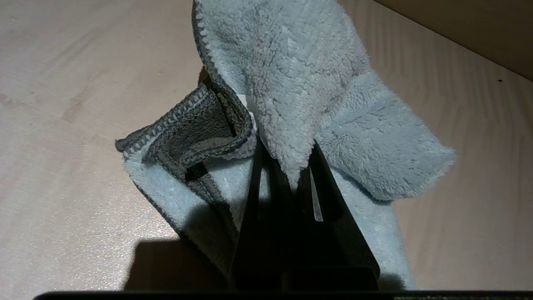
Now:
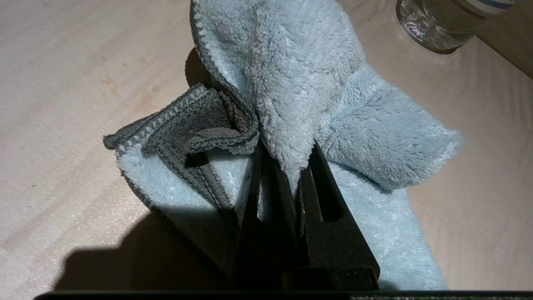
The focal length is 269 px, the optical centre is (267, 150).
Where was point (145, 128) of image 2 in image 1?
moved
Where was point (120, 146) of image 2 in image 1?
moved
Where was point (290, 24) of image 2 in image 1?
moved
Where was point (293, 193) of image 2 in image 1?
moved
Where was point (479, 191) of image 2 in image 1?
hidden
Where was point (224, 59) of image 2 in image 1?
moved
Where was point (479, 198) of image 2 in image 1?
hidden
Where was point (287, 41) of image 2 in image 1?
moved
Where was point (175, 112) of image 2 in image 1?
moved
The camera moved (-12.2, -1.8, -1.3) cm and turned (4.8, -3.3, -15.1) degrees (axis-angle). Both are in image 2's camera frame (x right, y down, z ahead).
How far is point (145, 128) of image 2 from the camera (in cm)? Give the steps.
Match in image 1: it moved, so can't triangulate
Estimated depth ≈ 10.9 cm
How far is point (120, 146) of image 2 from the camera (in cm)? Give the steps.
Match in image 1: it moved, so can't triangulate
Estimated depth ≈ 10.7 cm
